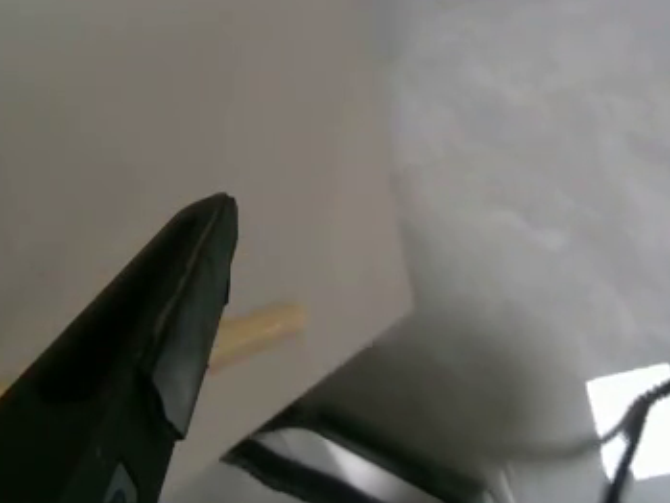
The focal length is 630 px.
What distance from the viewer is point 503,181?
0.732m

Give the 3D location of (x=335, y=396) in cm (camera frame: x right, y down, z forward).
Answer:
(0.3, 18.0, 79.8)

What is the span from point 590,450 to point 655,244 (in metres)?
0.253

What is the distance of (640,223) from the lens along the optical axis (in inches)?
27.07

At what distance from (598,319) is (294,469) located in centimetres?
38.5

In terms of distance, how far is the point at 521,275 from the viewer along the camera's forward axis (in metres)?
0.727

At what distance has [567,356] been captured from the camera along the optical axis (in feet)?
2.337

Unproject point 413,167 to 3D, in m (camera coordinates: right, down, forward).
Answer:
(0.098, -0.103, 0.764)

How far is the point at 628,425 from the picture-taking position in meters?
0.692

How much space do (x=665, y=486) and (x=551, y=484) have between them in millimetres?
129

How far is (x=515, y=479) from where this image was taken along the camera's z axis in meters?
0.735

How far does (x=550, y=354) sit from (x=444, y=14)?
1.416 ft

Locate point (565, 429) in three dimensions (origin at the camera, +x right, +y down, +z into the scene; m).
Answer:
(0.271, 0.210, 0.715)

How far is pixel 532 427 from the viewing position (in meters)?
0.727

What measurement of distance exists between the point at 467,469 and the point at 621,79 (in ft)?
1.649

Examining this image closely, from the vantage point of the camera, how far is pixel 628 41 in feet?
2.253

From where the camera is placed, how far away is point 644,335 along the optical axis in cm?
68.6

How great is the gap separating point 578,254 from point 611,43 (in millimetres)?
253
